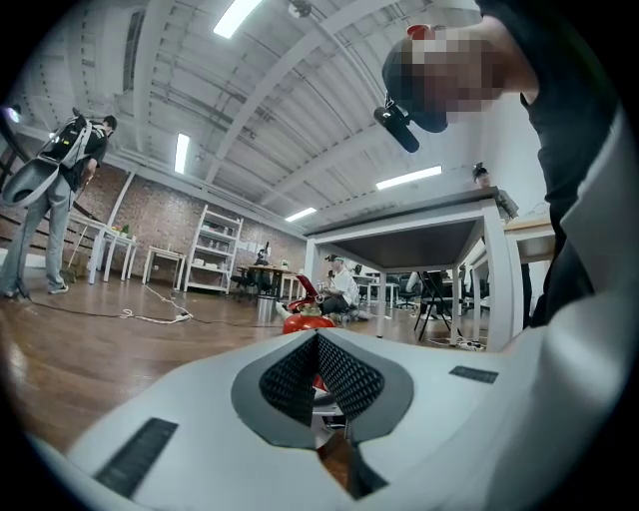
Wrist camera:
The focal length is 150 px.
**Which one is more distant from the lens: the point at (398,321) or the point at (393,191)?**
the point at (393,191)

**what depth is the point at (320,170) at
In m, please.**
about 2.74 metres

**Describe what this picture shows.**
A wide-angle view past a pale gripper shows a workshop-like room with a wooden floor, white-framed tables, shelves and several people.

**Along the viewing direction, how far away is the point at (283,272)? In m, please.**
about 2.96 metres

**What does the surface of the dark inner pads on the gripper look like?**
The pads have a textured, grid-like pattern.

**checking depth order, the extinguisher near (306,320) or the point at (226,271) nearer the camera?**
the extinguisher near (306,320)

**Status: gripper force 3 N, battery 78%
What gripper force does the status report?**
3 N

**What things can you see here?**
People, tables, a shelf, ceiling lights, a red object, a gripper

